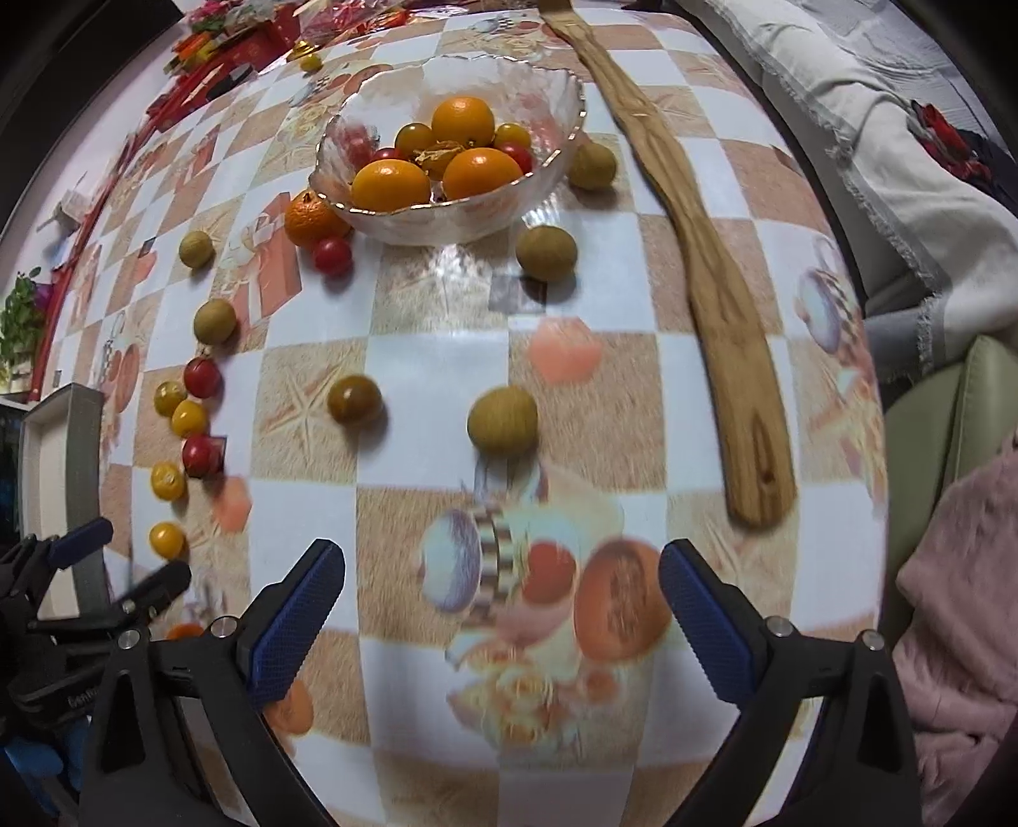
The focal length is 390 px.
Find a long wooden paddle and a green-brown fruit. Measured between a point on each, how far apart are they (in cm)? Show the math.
Long wooden paddle: pixel (712, 279), depth ≈ 14.1 cm
Green-brown fruit: pixel (503, 421), depth ≈ 13.3 cm
Difference in the image plane ≈ 10.9 cm
Depth difference = 14.1 − 13.3 = 0.8 cm
Straight-line distance = √(difference in the image plane² + depth difference²) = √(10.9² + 0.8²) = 10.9 cm
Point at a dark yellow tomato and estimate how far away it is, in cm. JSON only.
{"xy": [354, 398], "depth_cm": 14.0}
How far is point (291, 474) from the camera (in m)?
0.16
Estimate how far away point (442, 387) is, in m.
0.16
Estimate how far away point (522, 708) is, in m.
0.13
